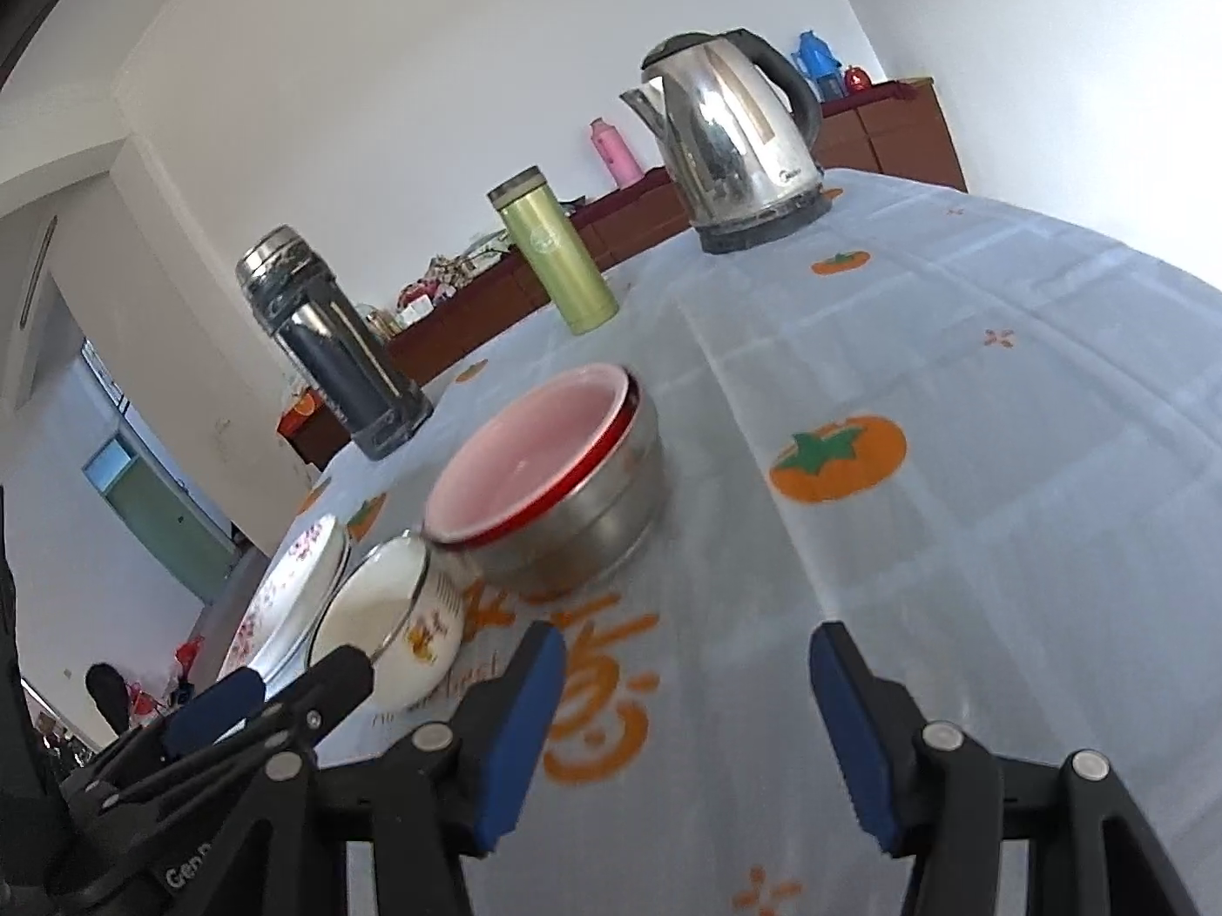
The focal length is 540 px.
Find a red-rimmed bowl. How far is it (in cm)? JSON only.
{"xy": [554, 489], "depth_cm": 19.6}
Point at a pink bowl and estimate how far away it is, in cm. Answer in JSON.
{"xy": [515, 466], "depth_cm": 28.2}
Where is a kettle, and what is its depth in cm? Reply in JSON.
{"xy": [738, 156], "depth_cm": 46.6}
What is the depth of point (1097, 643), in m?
0.121
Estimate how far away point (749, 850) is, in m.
0.131
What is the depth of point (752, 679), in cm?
17.5
